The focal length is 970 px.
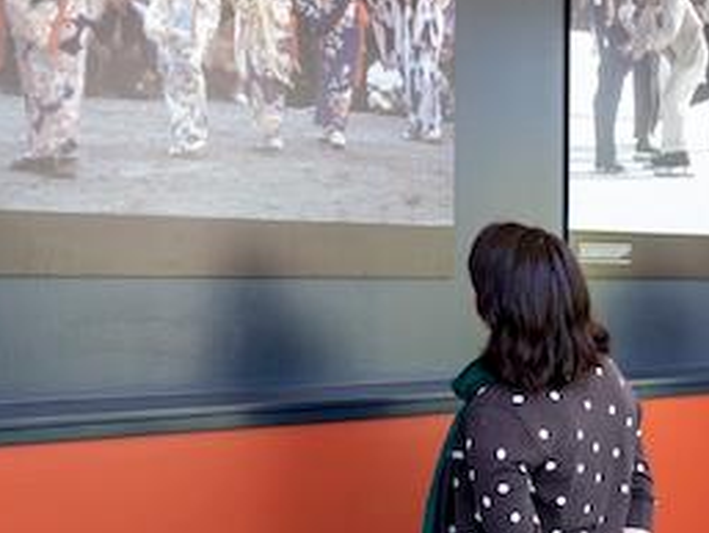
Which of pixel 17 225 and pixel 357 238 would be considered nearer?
pixel 17 225

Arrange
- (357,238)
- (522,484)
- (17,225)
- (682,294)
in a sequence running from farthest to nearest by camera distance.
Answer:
(682,294) → (357,238) → (17,225) → (522,484)

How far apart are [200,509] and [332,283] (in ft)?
2.10

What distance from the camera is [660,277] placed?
2.89 meters

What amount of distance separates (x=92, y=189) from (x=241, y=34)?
0.51 metres

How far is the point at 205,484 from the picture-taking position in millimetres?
2128

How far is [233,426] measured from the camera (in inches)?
84.8

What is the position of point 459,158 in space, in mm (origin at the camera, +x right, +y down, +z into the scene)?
(282, -285, 2582)

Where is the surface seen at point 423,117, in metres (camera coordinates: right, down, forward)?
(0.18, -0.38, 2.52)

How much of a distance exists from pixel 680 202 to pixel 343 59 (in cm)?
116

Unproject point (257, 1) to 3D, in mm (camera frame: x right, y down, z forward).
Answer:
(-224, -624, 2323)

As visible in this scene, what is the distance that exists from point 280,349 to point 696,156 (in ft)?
4.80

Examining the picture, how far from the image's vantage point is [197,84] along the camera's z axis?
2.26 metres

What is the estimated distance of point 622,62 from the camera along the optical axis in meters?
2.83

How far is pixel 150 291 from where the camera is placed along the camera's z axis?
7.25 feet

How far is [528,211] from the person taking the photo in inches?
106

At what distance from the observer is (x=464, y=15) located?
260cm

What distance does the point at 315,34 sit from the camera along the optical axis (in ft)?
7.86

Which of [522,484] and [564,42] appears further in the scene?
[564,42]

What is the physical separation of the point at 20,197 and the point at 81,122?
8.2 inches

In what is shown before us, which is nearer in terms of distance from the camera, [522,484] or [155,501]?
[522,484]

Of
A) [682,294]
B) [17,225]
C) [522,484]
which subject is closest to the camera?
[522,484]

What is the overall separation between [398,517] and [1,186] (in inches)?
46.8
